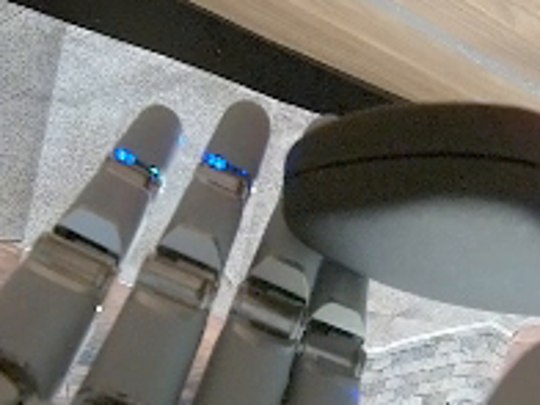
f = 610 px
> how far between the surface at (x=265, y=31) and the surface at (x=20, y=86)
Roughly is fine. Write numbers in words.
Twenty-six centimetres.
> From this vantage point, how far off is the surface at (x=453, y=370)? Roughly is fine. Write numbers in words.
Eighty-four centimetres.
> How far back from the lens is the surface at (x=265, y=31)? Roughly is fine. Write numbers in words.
Seventy centimetres.
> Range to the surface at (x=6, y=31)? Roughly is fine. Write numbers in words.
Fifty-eight centimetres.
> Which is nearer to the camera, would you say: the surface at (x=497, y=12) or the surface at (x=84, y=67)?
The surface at (x=497, y=12).
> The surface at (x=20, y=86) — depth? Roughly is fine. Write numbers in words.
Fifty-nine centimetres.
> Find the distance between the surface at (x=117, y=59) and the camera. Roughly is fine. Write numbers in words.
Sixty-two centimetres.
